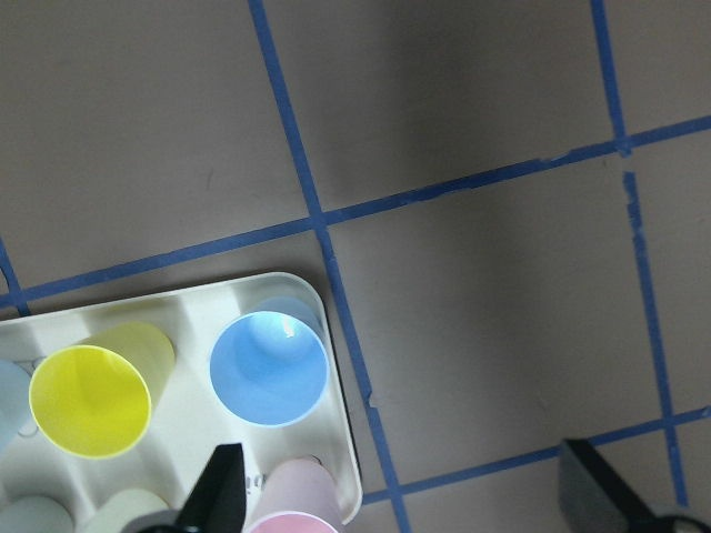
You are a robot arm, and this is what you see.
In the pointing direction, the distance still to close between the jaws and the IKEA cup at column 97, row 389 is 188 mm.
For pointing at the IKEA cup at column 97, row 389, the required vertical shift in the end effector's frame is down.
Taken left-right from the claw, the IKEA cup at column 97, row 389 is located 194 mm to the left.
